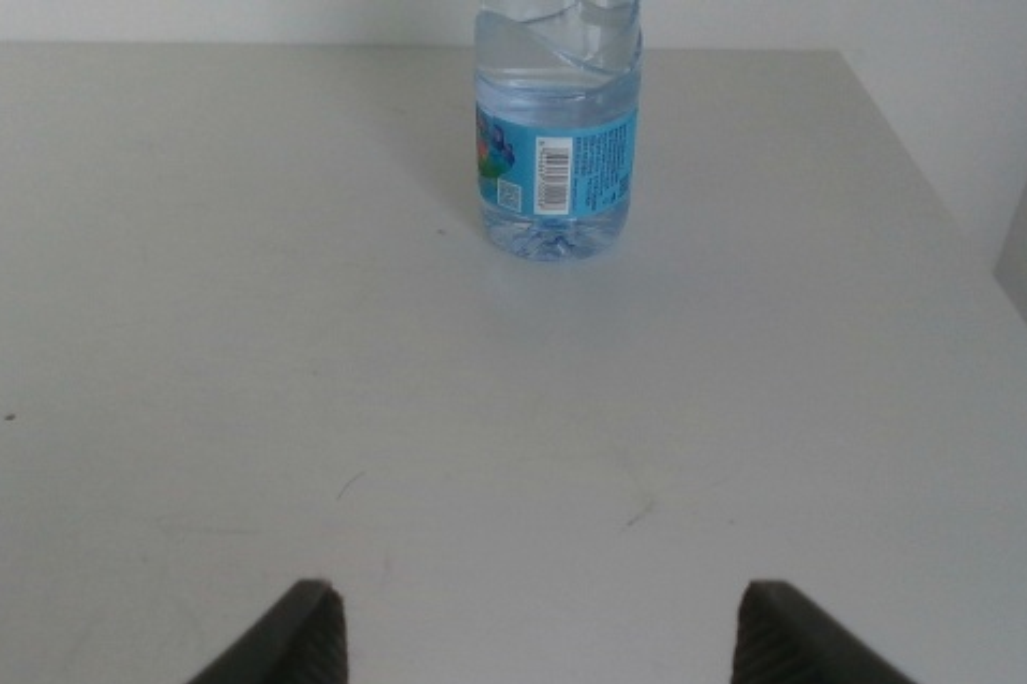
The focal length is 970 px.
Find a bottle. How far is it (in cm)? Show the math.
Position in the image: (554, 129)
Endpoints: (477, 130), (635, 130)
Apparent span = 635 - 477 = 158 px
Real span: about 6.3 cm
Depth = focal length * real span / apparent span = 970 * 6.3 / 158 = 38.7 cm
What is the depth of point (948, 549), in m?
0.292
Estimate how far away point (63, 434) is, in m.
0.326
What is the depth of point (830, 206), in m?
0.451
